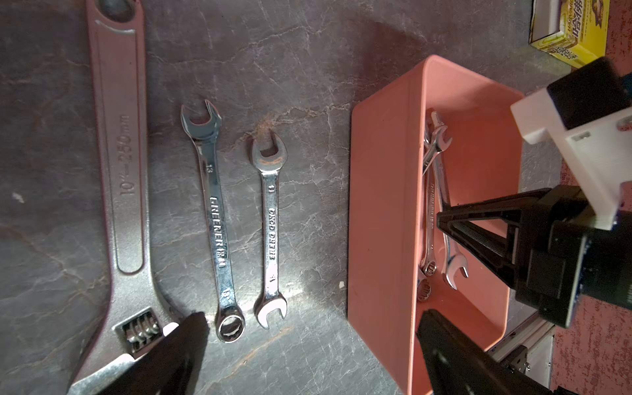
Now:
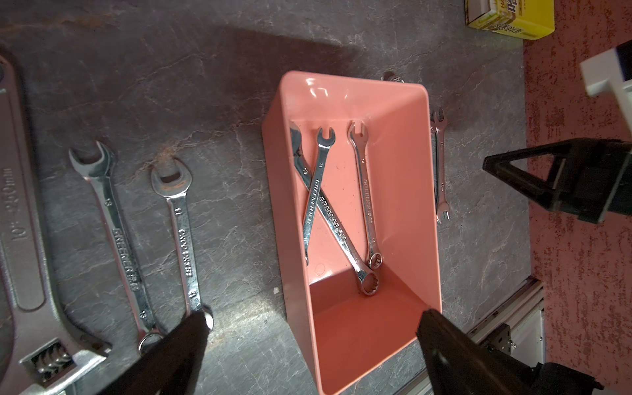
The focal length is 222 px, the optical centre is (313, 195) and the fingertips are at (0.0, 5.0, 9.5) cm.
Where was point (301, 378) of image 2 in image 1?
[351, 378]
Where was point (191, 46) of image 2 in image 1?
[300, 17]
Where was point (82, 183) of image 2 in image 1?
[187, 144]
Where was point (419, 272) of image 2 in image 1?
[483, 287]
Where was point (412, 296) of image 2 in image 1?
[471, 309]
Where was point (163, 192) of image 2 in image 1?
[261, 166]
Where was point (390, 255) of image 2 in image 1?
[444, 265]
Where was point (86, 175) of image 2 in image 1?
[193, 136]
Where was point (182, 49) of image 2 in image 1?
[293, 19]
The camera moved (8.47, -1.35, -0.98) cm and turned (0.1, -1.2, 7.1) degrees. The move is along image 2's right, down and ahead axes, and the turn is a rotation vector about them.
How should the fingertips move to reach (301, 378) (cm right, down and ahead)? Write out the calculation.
Same point in image 1: (351, 378)
Lens distortion: small
With the camera's turn undone = (351, 378) rotated by (-0.1, 1.2, -7.1) degrees = (378, 373)
Disparity in x = 378 - 301 = 77 px
Pixels from centre = 378 - 313 = 65 px
Depth = (focal length · move right - pixels from centre · move ahead) / disparity = (222 · 8.47 - 65 · (-0.98)) / 77 = (1880.34 - (-63.7)) / 77 = 1944.04 / 77 = 25.2 cm
Right of the camera ≈ -1.4 cm
Down from the camera ≈ 19.5 cm
Offset = (right, down, depth) - fingertips = (-1.4, 19.5, 25.2) - (0.0, 5.0, 9.5) = (-1.4, 14.5, 15.7) cm
Between the fingers? no
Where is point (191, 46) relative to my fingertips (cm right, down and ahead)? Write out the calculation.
Same point in image 1: (300, 17)
Lens distortion: small
With the camera's turn undone = (300, 17) rotated by (-0.1, 1.2, -7.1) degrees = (283, 21)
Disparity in x = 283 - 191 = 92 px
Pixels from centre = 283 - 313 = -30 px
Depth = (focal length · move right - pixels from centre · move ahead) / disparity = (222 · 8.47 - (-30) · (-0.98)) / 92 = (1880.34 - 29.4) / 92 = 1850.94 / 92 = 20.1 cm
Right of the camera ≈ -11.1 cm
Down from the camera ≈ -12.7 cm
Offset = (right, down, depth) - fingertips = (-11.1, -12.7, 20.1) - (0.0, 5.0, 9.5) = (-11.1, -17.7, 10.6) cm
Between the fingers? no
